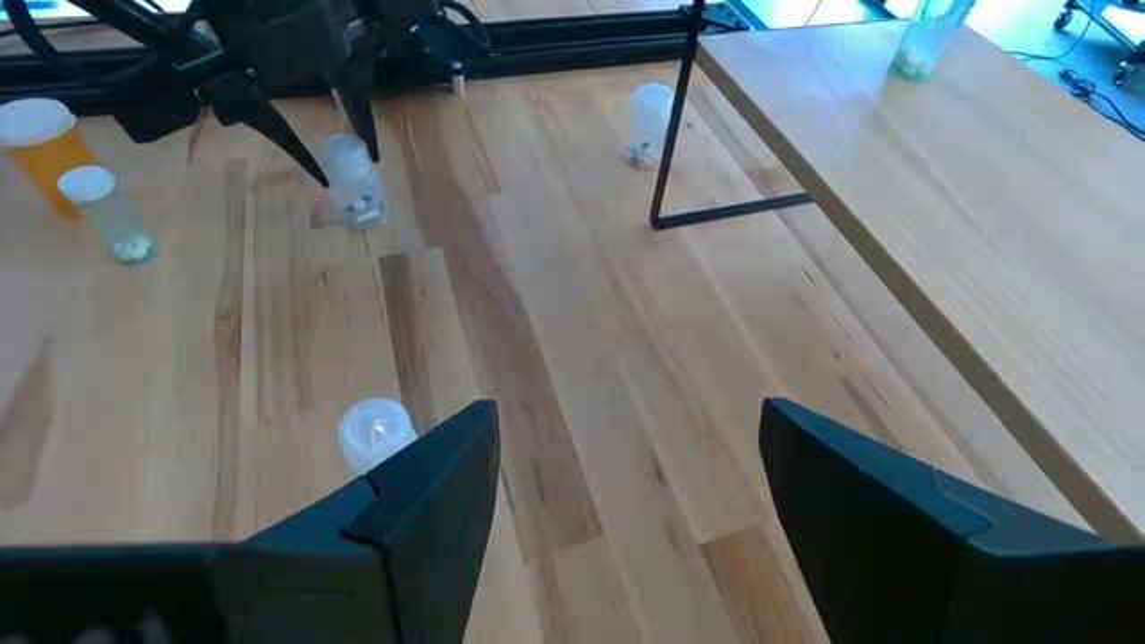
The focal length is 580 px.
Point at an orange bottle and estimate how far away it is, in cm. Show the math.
Location: (42, 140)
Opposite edges: (26, 173), (75, 129)
Span in the image = sqrt((75 - 26)^2 + (173 - 129)^2) = 66 px
Actual span: about 4.2 cm
Depth = focal length * actual span / span in the image = 580 * 4.2 / 66 = 36.9 cm
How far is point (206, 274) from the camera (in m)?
0.387
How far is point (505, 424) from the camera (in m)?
0.336
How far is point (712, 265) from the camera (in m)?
0.433
